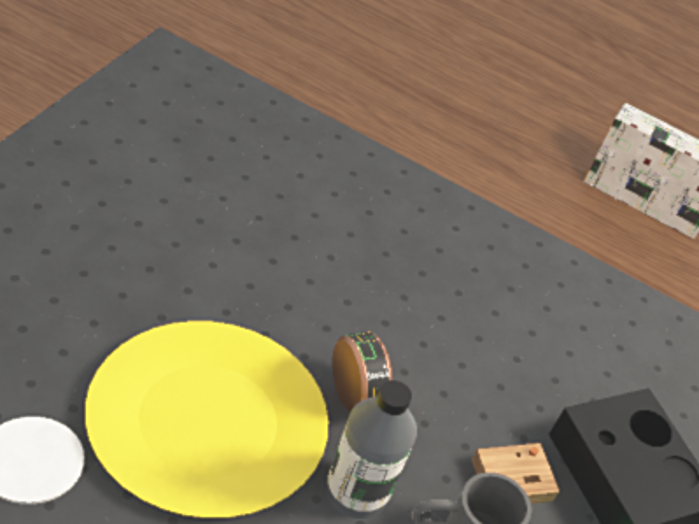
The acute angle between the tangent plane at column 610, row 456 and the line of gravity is 90 deg.
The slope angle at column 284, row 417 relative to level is 17 deg.
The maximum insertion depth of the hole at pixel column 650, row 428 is 3.1 centimeters.
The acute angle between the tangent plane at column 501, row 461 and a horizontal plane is 0 deg.
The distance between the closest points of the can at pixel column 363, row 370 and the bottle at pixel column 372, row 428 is 4.1 centimeters.
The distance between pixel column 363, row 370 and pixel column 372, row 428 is 12.4 centimeters.
